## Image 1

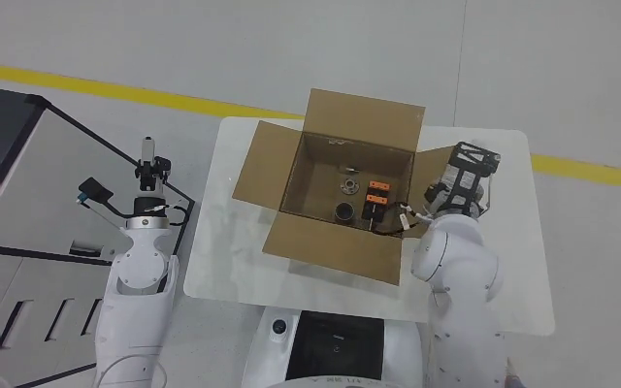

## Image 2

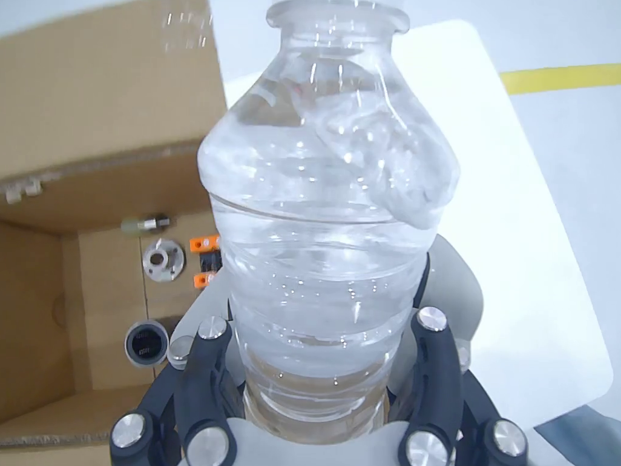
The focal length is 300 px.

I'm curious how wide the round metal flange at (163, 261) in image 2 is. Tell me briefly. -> The round metal flange at (163, 261) in image 2: about 2.2 in.
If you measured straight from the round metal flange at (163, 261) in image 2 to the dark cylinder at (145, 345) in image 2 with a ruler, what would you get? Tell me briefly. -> 4.1 in or so.
